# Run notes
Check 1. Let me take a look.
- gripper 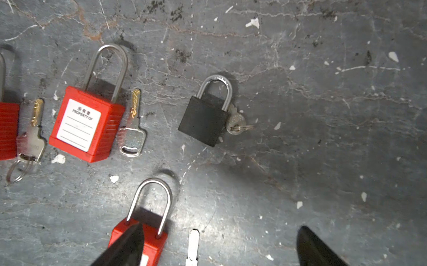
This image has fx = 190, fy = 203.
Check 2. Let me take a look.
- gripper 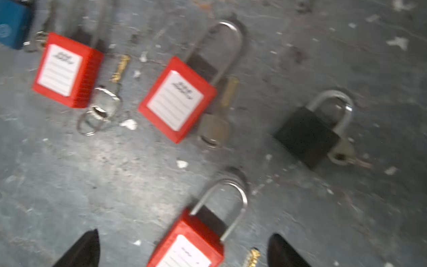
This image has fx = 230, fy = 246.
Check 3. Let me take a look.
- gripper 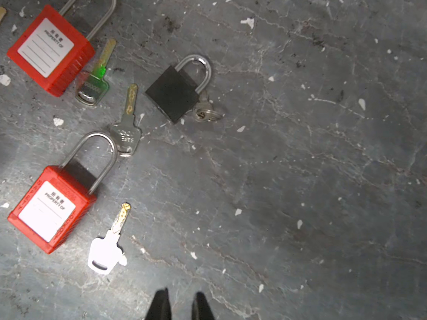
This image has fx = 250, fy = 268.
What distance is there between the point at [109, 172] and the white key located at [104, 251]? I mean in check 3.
The real-world distance between the point at [109, 172] and the white key located at [104, 251] is approximately 5.7 cm.
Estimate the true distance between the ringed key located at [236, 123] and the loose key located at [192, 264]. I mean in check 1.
The ringed key located at [236, 123] and the loose key located at [192, 264] sit about 11.5 cm from each other.
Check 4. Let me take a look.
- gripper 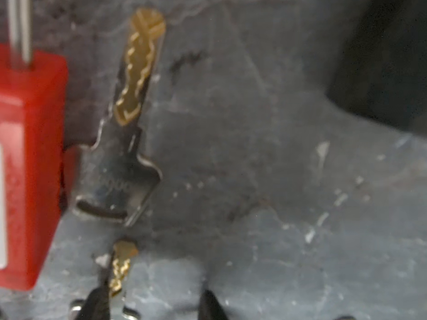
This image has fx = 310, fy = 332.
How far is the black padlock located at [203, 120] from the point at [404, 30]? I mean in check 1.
The distance of the black padlock located at [203, 120] from the point at [404, 30] is about 17.0 cm.
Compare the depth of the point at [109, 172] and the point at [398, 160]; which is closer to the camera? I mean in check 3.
Checking the point at [109, 172] against the point at [398, 160], the one with less depth is the point at [109, 172].
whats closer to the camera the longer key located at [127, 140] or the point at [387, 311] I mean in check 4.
Between the longer key located at [127, 140] and the point at [387, 311], the one that comes first in depth is the longer key located at [127, 140].
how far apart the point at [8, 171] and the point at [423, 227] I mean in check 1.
The real-world distance between the point at [8, 171] and the point at [423, 227] is approximately 35.0 cm.
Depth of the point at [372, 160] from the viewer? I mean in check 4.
The point at [372, 160] lies at roughly 8.3 cm from the camera.
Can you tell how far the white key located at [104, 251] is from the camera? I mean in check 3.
The estimated depth of the white key located at [104, 251] from the camera is 18.8 cm.
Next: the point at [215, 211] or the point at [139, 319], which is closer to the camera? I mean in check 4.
Between the point at [215, 211] and the point at [139, 319], the one that comes first in depth is the point at [215, 211].
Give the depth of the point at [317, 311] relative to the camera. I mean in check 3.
The point at [317, 311] sits 21.9 cm from the camera.
